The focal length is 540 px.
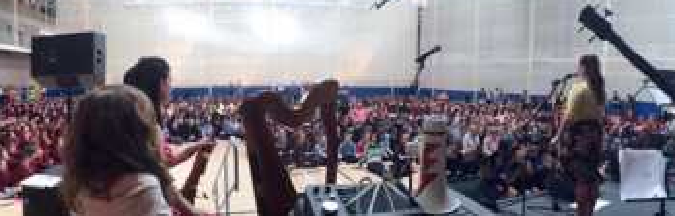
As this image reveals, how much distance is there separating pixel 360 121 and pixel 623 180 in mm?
11665

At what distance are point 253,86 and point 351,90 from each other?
515cm

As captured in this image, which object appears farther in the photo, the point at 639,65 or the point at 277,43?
the point at 277,43

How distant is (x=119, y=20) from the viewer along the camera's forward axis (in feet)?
91.8

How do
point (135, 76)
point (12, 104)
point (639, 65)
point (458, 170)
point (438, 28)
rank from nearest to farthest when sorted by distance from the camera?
point (639, 65) → point (135, 76) → point (458, 170) → point (12, 104) → point (438, 28)

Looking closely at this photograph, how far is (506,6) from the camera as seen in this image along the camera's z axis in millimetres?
20896

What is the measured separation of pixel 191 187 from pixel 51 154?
7.88m

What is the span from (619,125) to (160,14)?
911 inches

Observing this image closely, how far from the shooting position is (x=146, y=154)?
5.82ft

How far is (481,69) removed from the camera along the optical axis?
22636 millimetres

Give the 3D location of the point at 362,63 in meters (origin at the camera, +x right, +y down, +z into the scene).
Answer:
(1.51, -2.46, 29.30)

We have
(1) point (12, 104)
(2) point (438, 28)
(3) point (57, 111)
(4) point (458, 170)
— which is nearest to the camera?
(4) point (458, 170)

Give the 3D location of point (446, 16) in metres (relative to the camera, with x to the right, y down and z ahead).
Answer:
(5.51, -4.55, 26.20)

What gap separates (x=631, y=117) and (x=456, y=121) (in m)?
3.65

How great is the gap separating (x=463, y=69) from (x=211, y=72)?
1293 cm

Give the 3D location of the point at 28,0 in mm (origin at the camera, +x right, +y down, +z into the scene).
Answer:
(-15253, -5348, 28123)

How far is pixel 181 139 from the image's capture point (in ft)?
50.3

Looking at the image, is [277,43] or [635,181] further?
[277,43]

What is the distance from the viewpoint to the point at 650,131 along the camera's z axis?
9251mm

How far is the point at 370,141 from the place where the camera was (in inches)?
440

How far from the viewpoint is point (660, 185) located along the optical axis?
251cm

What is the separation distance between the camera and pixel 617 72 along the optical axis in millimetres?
15687

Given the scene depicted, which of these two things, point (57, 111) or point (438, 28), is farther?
point (438, 28)
